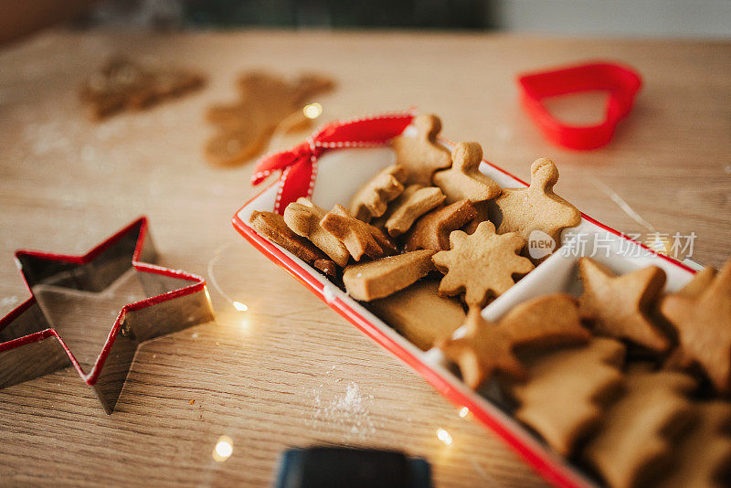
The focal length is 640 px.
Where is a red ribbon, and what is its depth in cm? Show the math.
Location: (321, 143)
Edges: (251, 183), (412, 110)
Size in pixels = √((412 - 251)² + (183 - 110)²) = 177 px
Physical size ≈ 8.0 cm
Distance from the camera = focal length × physical size / size in pixels = 640 × 8.0 / 177 = 28.9 cm
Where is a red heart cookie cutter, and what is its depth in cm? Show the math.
Location: (575, 84)
Edges: (524, 106), (639, 90)
Size in pixels = √((639 - 524)² + (106 - 90)²) = 116 px
Physical size ≈ 7.2 cm
Distance from the camera = focal length × physical size / size in pixels = 640 × 7.2 / 116 = 39.7 cm
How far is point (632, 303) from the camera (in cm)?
21.6
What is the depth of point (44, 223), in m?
0.36
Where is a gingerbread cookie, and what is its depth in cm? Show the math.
Location: (258, 114)
Edges: (206, 153), (316, 75)
Size in pixels = √((316 - 206)² + (153 - 75)²) = 135 px
Physical size ≈ 8.9 cm
Distance from the camera = focal length × physical size / size in pixels = 640 × 8.9 / 135 = 42.2 cm
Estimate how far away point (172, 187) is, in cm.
37.4
